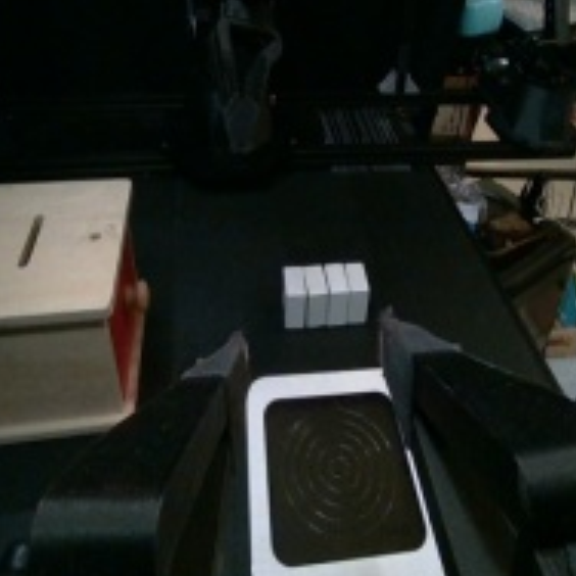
Prompt: Locate the wooden box with one point.
Response: (32, 301)

Prompt: Give me the range from the camera to the spot at pixel (7, 415). I need it in m.
Response: 0.422 metres

Prompt: Between the white tray at (332, 476) and the spot at pixel (252, 314), which is nearer the lens?
Response: the white tray at (332, 476)

Prompt: What distance separates the spot at pixel (393, 62) from the camera, in m?
Response: 0.929 metres

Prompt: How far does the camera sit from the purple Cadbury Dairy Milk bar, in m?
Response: no purple Cadbury Dairy Milk bar in view

